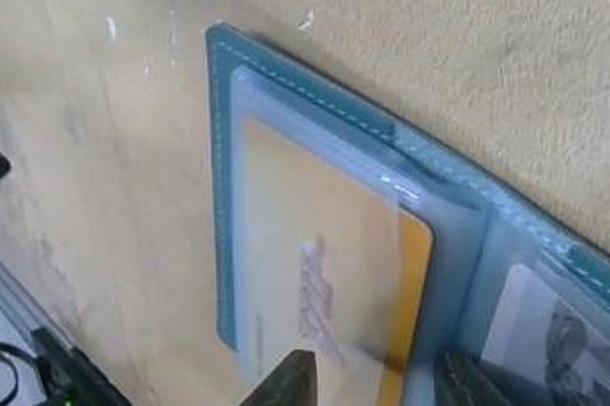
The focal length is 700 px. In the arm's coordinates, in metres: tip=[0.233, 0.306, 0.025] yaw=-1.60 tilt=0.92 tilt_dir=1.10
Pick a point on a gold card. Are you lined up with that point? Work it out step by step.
Gold card: at (336, 260)
Going straight down, the gripper lands at: (380, 359)
Gap right in the picture ≈ -0.013 m
Gap up in the picture ≈ 0.020 m
Picture right, in the arm's axes = (cos(yaw), sin(yaw)) = (cos(-1.60), sin(-1.60)) = (-0.029, -1.000)
Picture up, in the arm's axes = (-sin(yaw), cos(yaw)) = (1.000, -0.029)
Move = gap right · picture right + gap up · picture up = -0.013 · (-0.029, -1.000) + 0.020 · (1.000, -0.029) = (0.020, 0.012) m
Target = tip + move = (0.233, 0.306) + (0.020, 0.012) = (0.253, 0.318) m
Length of the move = √(0.020² + 0.012²) = 0.023 m
Lined up (within 0.02 m)? 0.023 ≥ 0.02, so no
